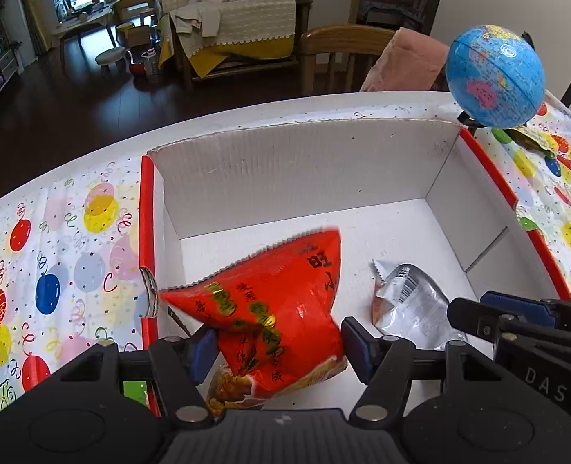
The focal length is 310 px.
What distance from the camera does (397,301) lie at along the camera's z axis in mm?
221

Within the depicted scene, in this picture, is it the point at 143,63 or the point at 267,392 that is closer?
the point at 267,392

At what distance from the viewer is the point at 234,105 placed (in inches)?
66.18

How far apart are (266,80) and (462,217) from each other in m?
1.887

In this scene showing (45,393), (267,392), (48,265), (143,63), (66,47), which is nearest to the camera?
(45,393)

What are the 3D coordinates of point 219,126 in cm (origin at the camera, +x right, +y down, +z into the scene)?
(-8.5, -13.8, 37.9)

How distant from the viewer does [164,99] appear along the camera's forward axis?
1737 millimetres

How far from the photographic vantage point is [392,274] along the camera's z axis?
23.2 centimetres

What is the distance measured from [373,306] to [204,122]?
0.314 m

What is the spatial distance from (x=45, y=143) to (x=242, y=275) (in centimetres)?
219.5

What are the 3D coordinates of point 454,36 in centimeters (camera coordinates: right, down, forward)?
(58.9, -69.7, 78.8)

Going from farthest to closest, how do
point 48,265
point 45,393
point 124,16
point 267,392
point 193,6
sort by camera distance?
point 124,16
point 193,6
point 48,265
point 267,392
point 45,393

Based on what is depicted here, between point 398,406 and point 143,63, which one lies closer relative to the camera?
point 398,406

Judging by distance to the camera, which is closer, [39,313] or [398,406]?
[398,406]

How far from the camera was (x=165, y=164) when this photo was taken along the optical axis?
0.206 m

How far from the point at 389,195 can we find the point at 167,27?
1751 mm

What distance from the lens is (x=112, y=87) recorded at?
6.182 feet

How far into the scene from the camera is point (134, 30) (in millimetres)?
2100

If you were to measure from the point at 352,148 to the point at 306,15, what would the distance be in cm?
180.6

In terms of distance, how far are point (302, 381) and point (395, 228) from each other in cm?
21.8

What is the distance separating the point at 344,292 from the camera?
25.7 cm

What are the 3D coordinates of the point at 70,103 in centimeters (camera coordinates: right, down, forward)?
(-166.5, -103.6, 179.4)

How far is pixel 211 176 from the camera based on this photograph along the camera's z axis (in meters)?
0.230
